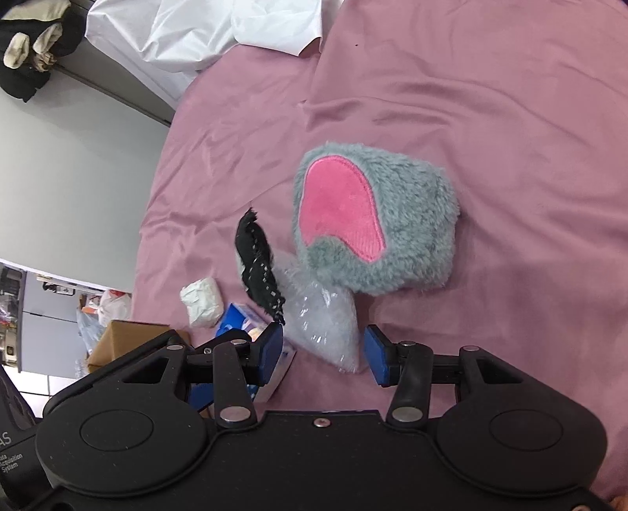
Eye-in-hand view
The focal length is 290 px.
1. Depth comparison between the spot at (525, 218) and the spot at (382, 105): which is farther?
The spot at (382, 105), it's more distant.
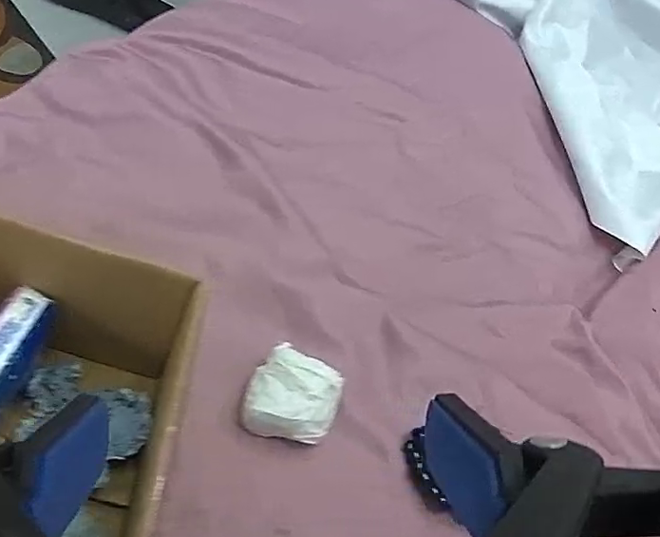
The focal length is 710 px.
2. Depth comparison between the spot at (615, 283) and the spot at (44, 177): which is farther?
The spot at (615, 283), it's more distant.
